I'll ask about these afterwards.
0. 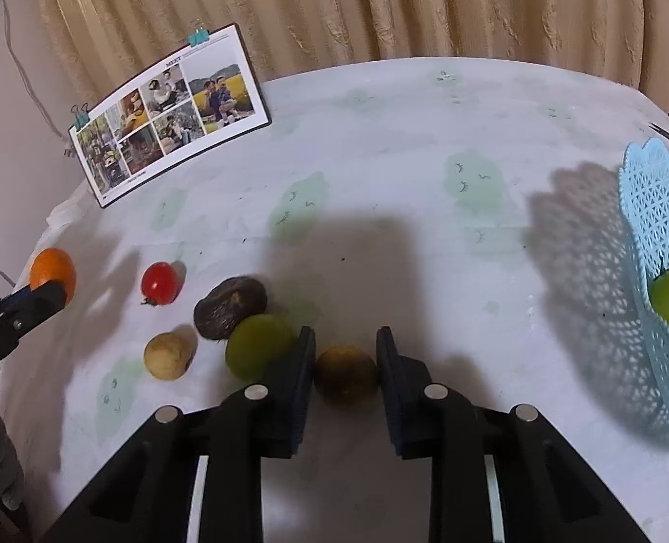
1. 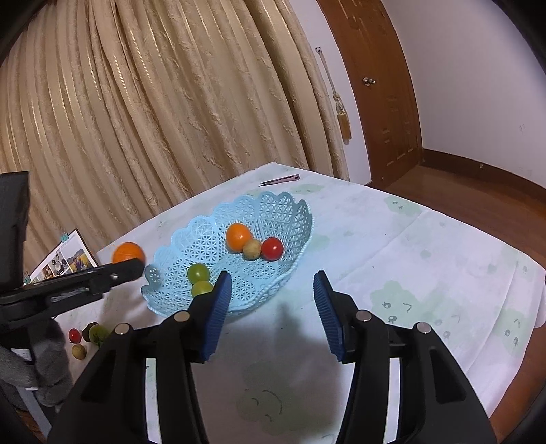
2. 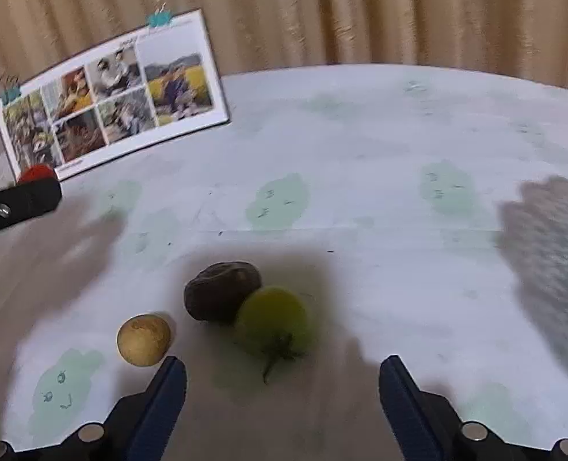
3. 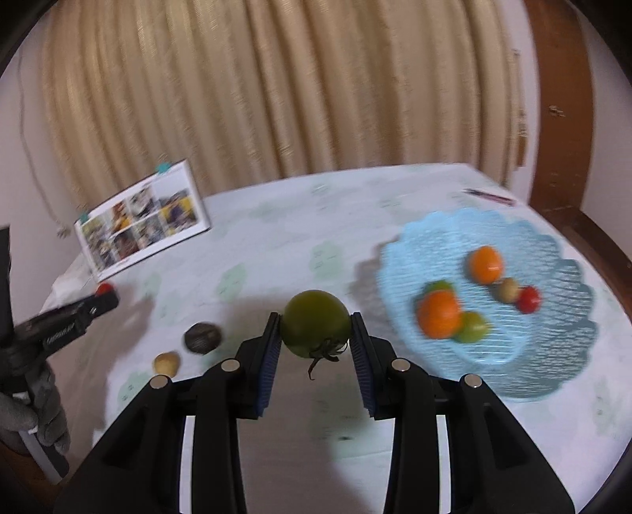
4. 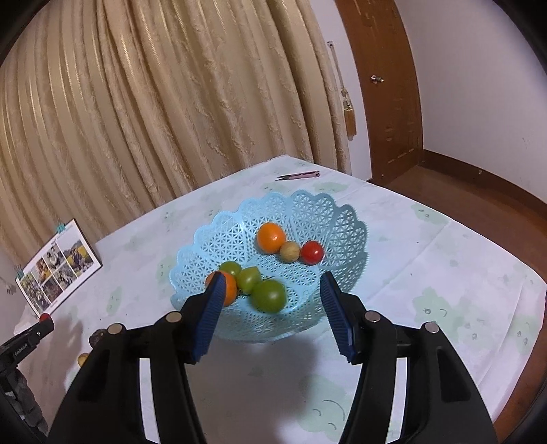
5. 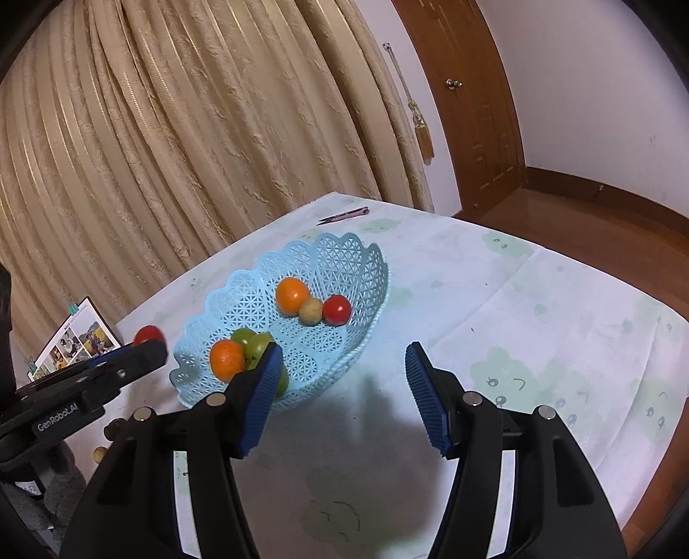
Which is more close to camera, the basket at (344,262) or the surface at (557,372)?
The surface at (557,372) is closer.
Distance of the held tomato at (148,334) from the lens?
It's 5.3 inches away.
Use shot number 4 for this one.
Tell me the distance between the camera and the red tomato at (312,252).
Somewhere near 9.0 inches.
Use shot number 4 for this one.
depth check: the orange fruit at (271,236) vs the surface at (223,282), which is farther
Probably the orange fruit at (271,236).
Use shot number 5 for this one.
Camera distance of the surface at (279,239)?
Somewhere near 19.2 inches.
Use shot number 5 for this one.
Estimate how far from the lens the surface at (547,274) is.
Roughly 7.3 inches.
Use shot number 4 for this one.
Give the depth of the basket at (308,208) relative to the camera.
It's about 10.7 inches away.
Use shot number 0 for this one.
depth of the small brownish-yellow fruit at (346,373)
It's roughly 4.2 inches from the lens.
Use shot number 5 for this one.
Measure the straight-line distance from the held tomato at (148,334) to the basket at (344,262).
About 7.4 inches apart.
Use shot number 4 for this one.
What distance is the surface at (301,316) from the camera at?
Roughly 6.8 inches.
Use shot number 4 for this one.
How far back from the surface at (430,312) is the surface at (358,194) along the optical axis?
It's 7.8 inches farther away.
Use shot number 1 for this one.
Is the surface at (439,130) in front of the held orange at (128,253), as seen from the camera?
No.
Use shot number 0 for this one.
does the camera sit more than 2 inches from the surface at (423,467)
Yes.
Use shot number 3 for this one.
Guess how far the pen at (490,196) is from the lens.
It's 13.8 inches away.
